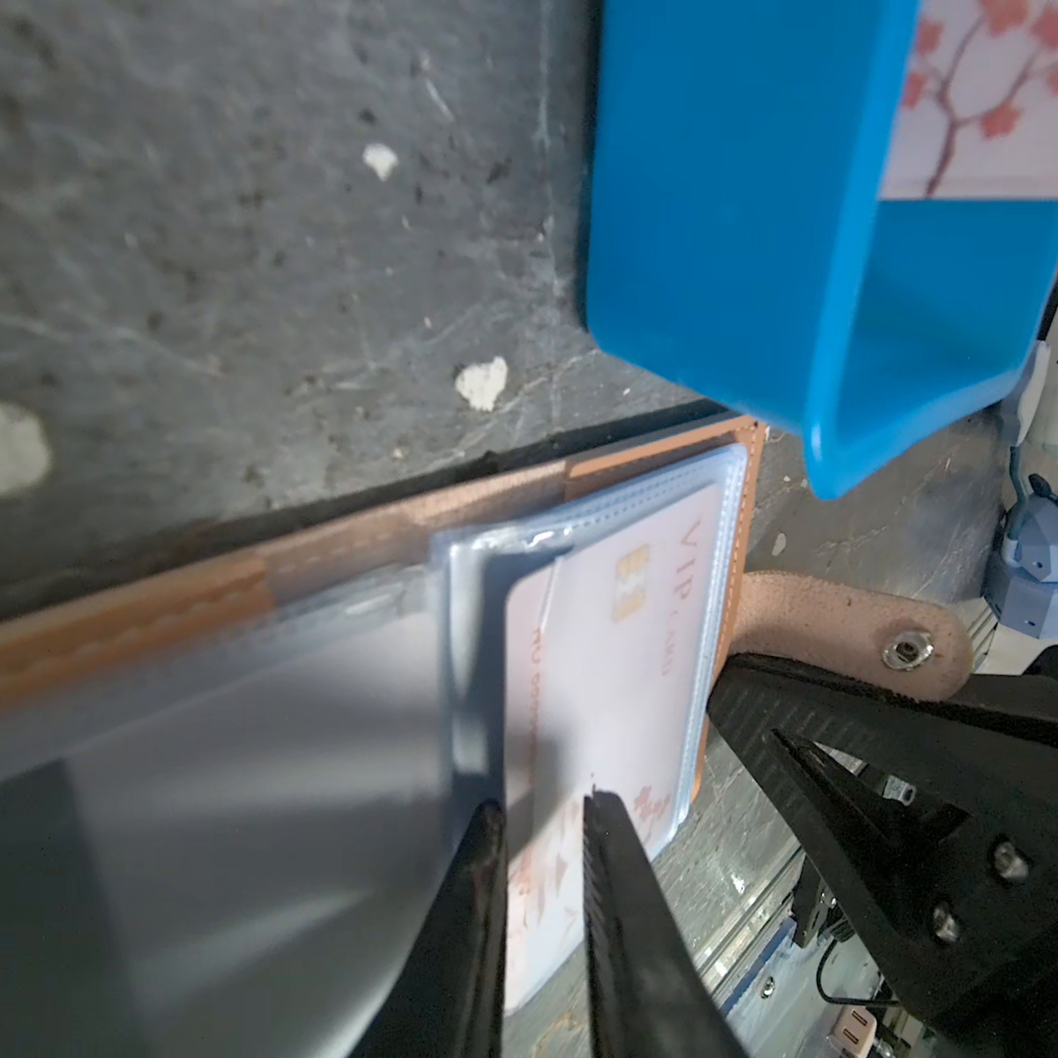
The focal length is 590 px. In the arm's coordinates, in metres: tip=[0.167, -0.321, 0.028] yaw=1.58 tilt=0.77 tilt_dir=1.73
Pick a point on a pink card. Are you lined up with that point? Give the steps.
Pink card: at (608, 659)
Going straight down, the gripper lands at: (513, 807)
Gap right in the image: about 0.023 m
Gap up in the image: about 0.018 m
Image right, in the arm's axes = (cos(yaw), sin(yaw)) = (cos(1.58), sin(1.58)) = (-0.009, 1.000)
Image up, in the arm's axes = (-sin(yaw), cos(yaw)) = (-1.000, -0.009)
Move = gap right * image right + gap up * image up = 0.023 * (-0.009, 1.000) + 0.018 * (-1.000, -0.009) = (-0.018, 0.023) m
New position = tip + move = (0.167, -0.321) + (-0.018, 0.023) = (0.149, -0.298) m
Distance to move = sqrt((-0.018)^2 + 0.023^2) = 0.029 m
Lined up (within 0.02 m)? 0.029 >= 0.02, so no
